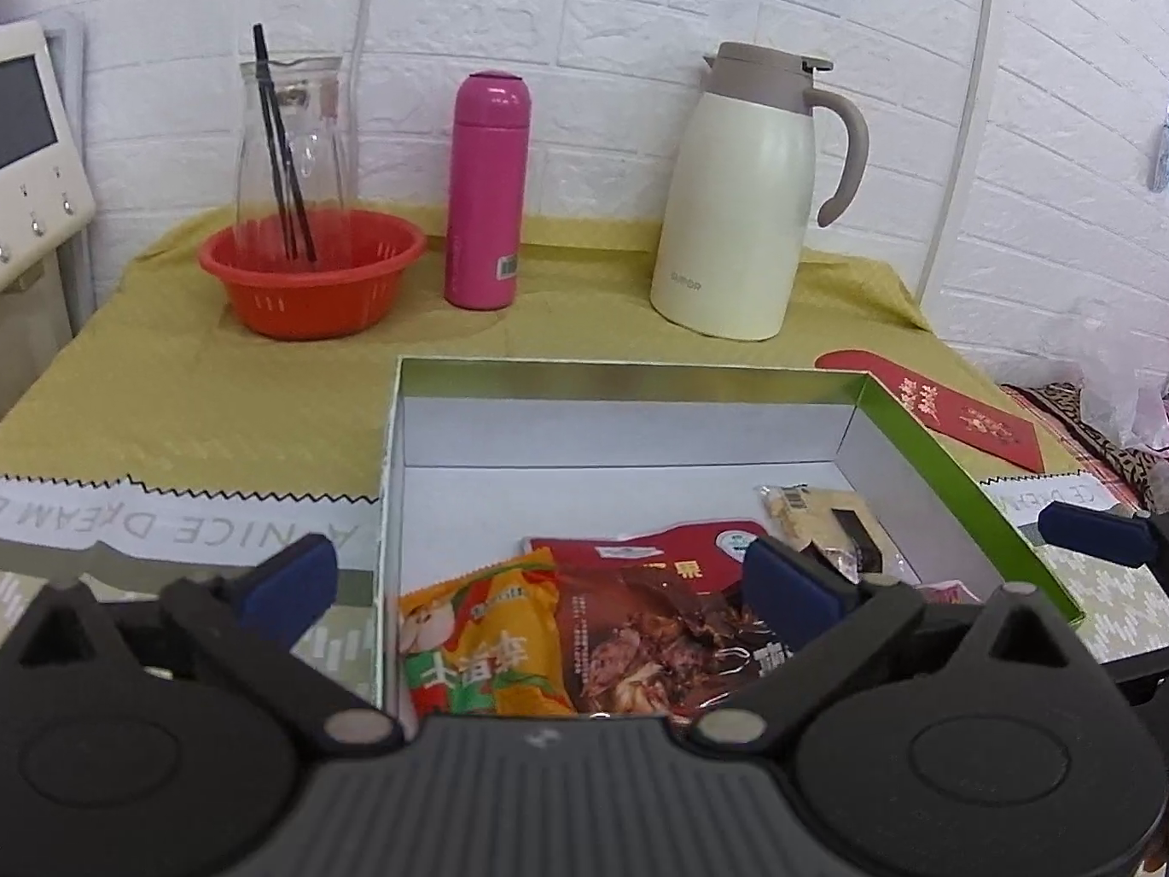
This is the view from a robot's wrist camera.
Q1. Would cropping away the right half of the photo leave the red envelope in it?
A1. No

Q2. Would a gripper starting at the right edge of the image have more or less risk of hitting the red envelope than one at the left edge?
A2. More

